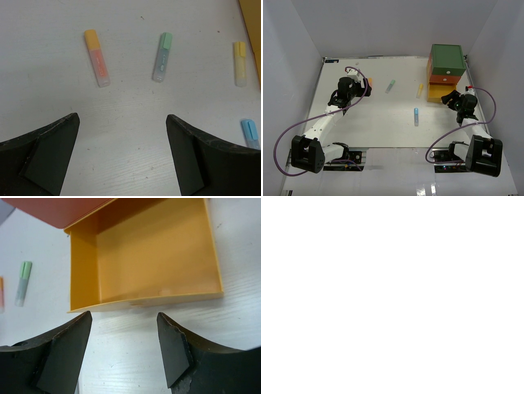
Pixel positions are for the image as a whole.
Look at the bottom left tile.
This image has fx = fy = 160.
In order to align with the pulled-out yellow drawer at x=83, y=267, should the arm translate left or right?
Answer: left
Could you estimate how far the pulled-out yellow drawer at x=83, y=267 is from the camera?
Answer: 24.5 cm
